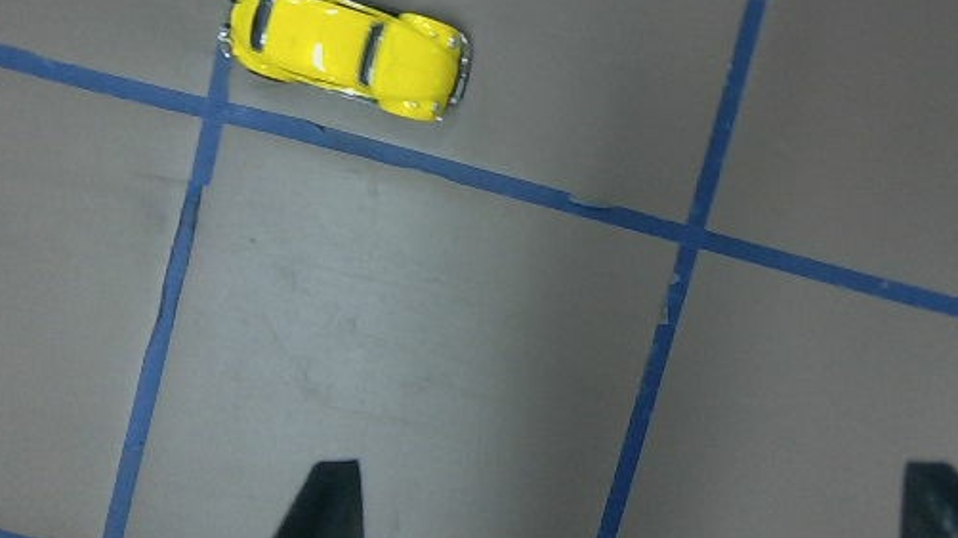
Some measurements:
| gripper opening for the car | 42mm |
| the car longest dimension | 113mm |
